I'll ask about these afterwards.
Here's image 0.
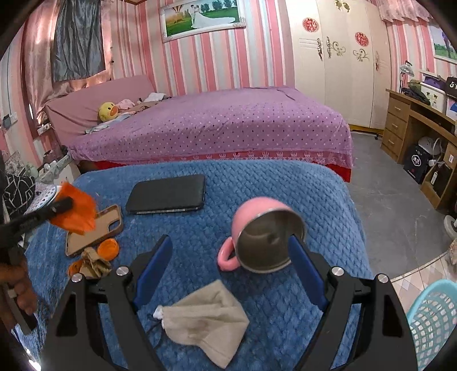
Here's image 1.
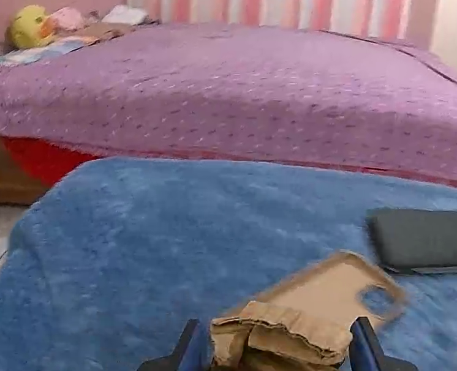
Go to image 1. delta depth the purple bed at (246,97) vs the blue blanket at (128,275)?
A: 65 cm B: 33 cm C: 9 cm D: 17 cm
A
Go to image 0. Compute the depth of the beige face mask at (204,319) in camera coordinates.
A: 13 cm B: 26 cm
A
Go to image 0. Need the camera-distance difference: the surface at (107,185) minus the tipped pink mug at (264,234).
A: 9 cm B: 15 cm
B
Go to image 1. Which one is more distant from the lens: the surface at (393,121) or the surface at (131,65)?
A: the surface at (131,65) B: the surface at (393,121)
A
